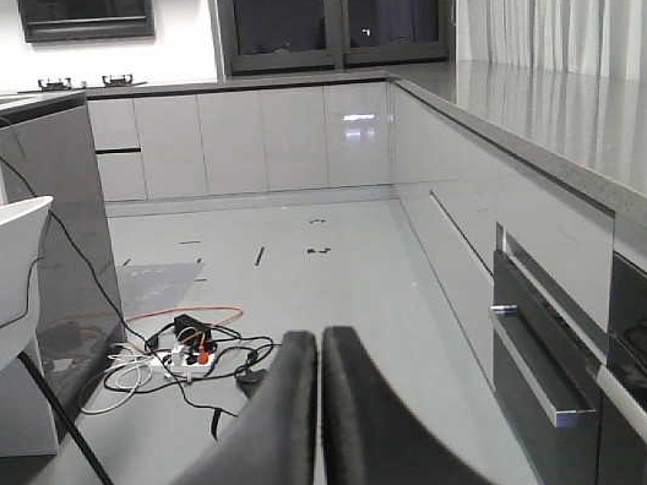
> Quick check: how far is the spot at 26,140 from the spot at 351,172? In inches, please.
Roughly 101.1 in.
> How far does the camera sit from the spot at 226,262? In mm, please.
Roughly 3051 mm.
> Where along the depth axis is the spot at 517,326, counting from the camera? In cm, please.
Roughly 136.2 cm.
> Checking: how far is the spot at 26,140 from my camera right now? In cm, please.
Roughly 158.8 cm.
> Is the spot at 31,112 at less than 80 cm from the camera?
Nope.
